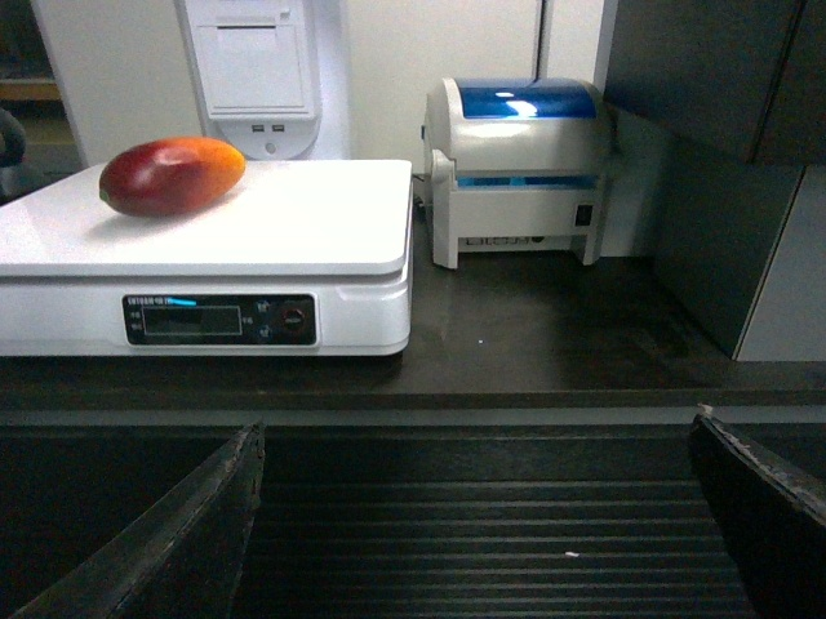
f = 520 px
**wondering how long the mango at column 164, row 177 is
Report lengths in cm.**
roughly 10.7 centimetres

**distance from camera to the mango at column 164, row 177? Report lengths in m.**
roughly 0.385 metres

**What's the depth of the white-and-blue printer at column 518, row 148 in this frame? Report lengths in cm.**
roughly 47.9 centimetres

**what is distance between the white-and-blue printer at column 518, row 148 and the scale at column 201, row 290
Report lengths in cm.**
roughly 30.3 centimetres

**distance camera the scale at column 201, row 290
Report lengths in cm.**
roughly 34.8 centimetres

